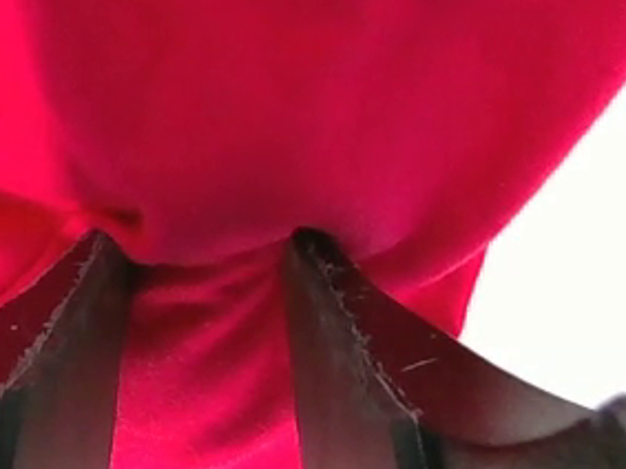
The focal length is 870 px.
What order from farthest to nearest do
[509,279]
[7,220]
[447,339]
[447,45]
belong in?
[509,279]
[7,220]
[447,45]
[447,339]

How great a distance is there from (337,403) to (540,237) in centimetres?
9.9

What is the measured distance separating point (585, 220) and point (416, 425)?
12.0 centimetres

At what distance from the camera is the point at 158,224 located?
0.129 m

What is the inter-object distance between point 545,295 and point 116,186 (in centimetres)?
9.8

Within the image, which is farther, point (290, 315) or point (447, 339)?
point (290, 315)

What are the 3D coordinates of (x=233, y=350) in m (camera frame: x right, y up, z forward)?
(-0.014, -0.019, 0.147)

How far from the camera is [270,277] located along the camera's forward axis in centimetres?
14.2

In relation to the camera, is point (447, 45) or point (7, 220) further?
point (7, 220)

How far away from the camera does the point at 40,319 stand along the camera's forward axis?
97mm

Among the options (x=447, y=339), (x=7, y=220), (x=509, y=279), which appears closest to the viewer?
(x=447, y=339)

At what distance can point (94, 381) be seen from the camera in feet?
0.346

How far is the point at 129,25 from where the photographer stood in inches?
4.61

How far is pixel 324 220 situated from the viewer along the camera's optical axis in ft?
0.433

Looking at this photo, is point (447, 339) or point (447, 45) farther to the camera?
point (447, 45)

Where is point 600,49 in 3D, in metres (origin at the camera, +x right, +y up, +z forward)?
(0.039, 0.025, 0.120)

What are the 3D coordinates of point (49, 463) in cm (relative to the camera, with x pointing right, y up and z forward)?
(-2.4, -2.1, 8.0)

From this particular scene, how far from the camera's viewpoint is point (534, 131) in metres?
0.127

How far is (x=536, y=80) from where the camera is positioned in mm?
123

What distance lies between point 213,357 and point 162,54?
2.13 inches

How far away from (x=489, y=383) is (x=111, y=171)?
0.066 m

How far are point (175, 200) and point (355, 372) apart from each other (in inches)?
1.97

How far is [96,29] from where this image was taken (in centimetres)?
11.7
